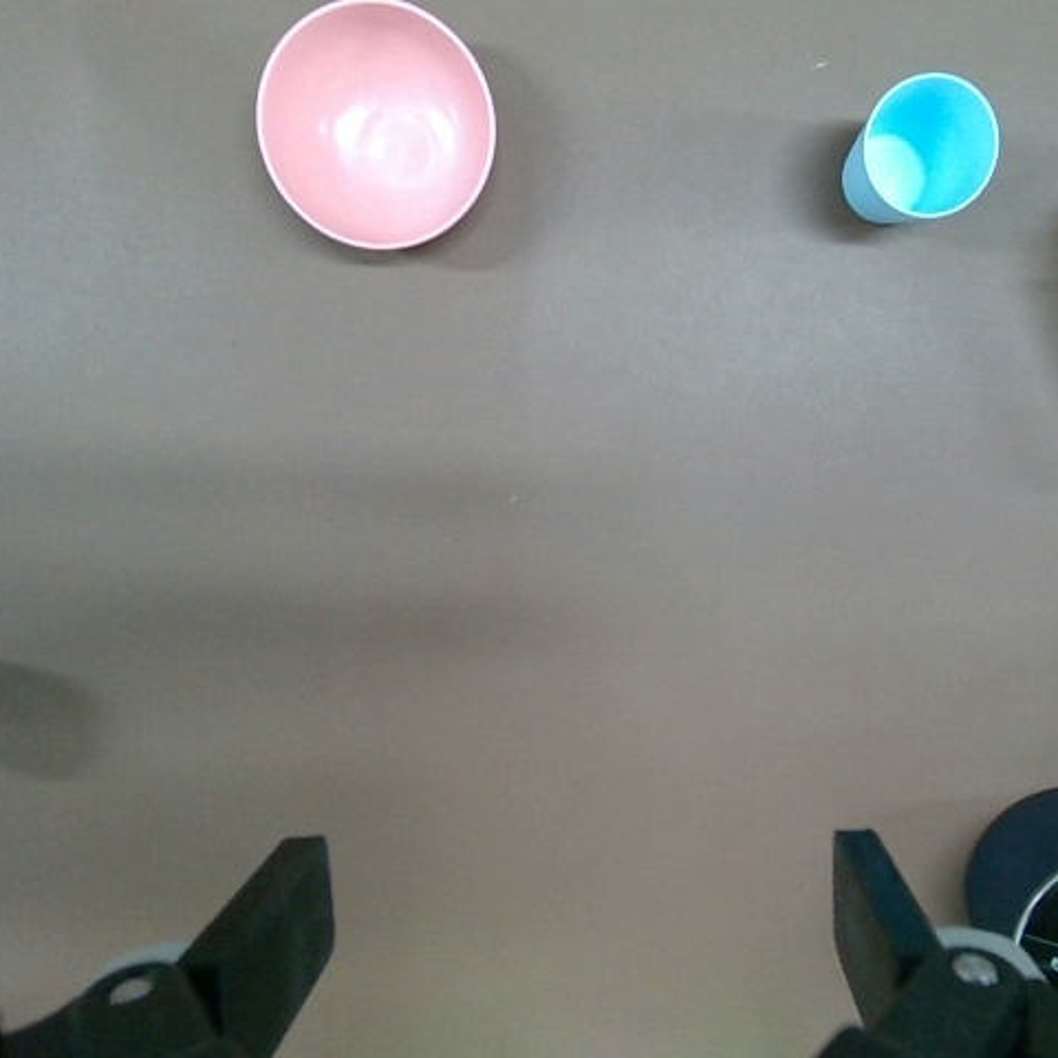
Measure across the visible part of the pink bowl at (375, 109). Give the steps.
Physical span ~ 13.4 cm
Edge pixels: (256, 124), (494, 124)
Span in pixels = 494 - 256 = 238 px
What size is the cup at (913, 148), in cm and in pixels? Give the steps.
Physical span ~ 8.4 cm
Edge pixels: (866, 122), (983, 188)
Span in pixels = sqrt((983 - 866)**2 + (188 - 122)**2) = 134 px
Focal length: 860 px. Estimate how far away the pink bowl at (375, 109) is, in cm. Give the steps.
Distance = focal length * physical span / span in pixels = 860 * 13.4 / 238 = 48.4 cm
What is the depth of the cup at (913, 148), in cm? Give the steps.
Distance = focal length * physical span / span in pixels = 860 * 8.4 / 134 = 53.9 cm
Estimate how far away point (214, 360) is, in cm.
55.1
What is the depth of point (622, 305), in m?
0.555
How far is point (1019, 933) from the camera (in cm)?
56.7
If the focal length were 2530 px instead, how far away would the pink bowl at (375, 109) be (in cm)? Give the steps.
Distance = focal length * physical span / span in pixels = 2530 * 13.4 / 238 = 142.4 cm
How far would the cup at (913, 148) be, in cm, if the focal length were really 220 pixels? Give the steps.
Distance = focal length * physical span / span in pixels = 220 * 8.4 / 134 = 13.8 cm
